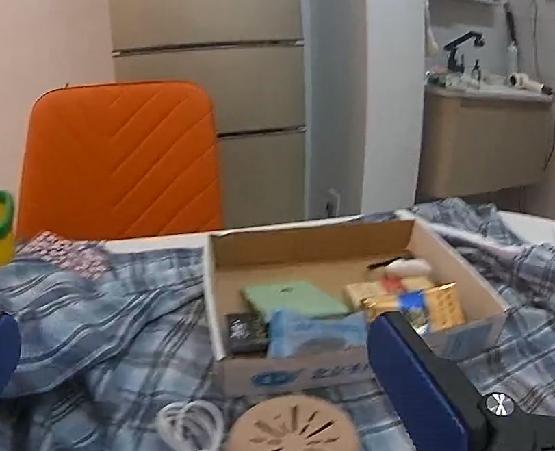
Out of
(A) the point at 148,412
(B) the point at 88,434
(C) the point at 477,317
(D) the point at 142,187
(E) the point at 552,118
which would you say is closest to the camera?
(B) the point at 88,434

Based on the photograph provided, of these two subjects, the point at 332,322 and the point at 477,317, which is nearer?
the point at 332,322

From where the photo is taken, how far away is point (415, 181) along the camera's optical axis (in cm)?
150.6

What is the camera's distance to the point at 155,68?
0.998 m

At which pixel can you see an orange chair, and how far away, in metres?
[123,159], 0.662 metres

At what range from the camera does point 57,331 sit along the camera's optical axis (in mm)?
275

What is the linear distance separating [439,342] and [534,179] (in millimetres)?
1867

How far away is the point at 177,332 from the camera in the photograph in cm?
34.6

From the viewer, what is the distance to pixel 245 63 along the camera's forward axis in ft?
3.512

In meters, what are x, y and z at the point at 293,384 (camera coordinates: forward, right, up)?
(0.286, 0.015, -0.113)

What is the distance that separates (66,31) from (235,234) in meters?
1.341

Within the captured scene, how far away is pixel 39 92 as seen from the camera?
1.351 meters

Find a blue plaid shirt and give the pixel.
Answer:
[72,388]

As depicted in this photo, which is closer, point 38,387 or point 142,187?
point 38,387

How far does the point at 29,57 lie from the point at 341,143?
1.226 m

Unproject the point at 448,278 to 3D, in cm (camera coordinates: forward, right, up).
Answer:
(40.4, 17.6, -5.6)

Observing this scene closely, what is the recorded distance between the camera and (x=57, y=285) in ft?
1.101

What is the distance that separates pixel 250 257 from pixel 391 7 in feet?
3.768

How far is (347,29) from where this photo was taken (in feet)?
4.381
